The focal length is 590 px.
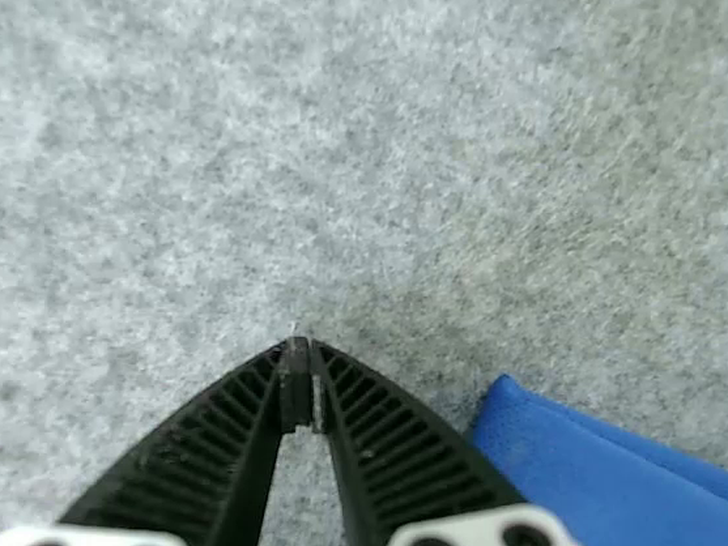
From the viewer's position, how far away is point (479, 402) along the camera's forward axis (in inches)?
6.29

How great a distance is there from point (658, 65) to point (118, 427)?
0.157 metres

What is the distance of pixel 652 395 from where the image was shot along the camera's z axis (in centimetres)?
16.7

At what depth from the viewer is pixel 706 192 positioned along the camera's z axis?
0.155 metres

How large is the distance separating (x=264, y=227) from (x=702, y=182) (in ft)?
0.360

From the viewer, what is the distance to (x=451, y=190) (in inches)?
5.65

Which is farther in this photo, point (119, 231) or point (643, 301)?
point (643, 301)

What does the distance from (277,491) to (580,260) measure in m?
0.099

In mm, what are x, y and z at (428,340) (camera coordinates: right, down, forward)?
(16, 17, 153)

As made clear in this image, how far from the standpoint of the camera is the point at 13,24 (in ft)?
0.390

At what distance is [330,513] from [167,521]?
8.9 centimetres

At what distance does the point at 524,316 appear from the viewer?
0.155 m

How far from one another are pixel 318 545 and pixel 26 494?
7.6 centimetres

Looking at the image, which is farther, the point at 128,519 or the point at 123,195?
the point at 123,195

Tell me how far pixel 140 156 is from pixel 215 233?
24 mm

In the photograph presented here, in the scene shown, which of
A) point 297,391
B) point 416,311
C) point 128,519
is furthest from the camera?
point 416,311

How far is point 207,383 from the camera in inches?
5.75

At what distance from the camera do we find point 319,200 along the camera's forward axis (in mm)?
139

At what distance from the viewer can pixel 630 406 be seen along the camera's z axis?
167 millimetres

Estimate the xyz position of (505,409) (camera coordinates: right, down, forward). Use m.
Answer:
(0.034, 0.033, 0.146)

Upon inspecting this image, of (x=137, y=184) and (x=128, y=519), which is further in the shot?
(x=137, y=184)

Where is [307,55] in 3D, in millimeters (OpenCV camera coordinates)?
(-12, -48, 130)

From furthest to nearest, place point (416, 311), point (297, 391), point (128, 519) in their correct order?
point (416, 311) > point (297, 391) > point (128, 519)
